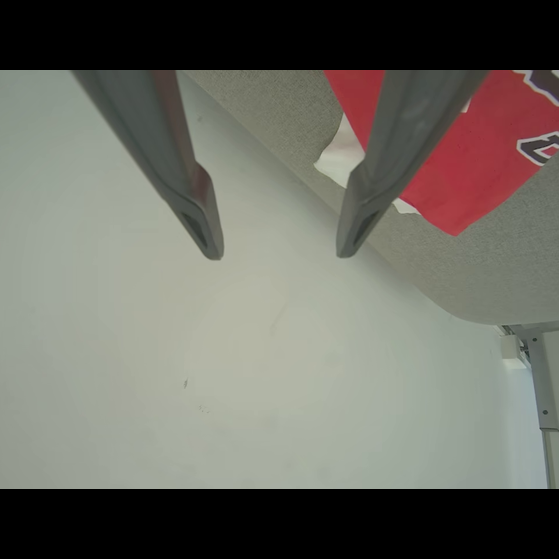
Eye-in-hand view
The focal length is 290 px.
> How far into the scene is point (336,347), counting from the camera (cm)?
I'd estimate 48.5cm.
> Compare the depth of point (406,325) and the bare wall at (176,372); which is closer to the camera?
The bare wall at (176,372), it seems.
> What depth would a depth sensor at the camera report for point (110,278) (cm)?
Its depth is about 29.5cm.
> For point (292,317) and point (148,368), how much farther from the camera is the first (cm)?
I'd say 13.6cm.
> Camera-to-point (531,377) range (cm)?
It's 82.1cm away.
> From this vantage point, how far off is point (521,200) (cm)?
Estimated at 26.7cm.
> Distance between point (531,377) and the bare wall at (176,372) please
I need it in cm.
~99.3cm
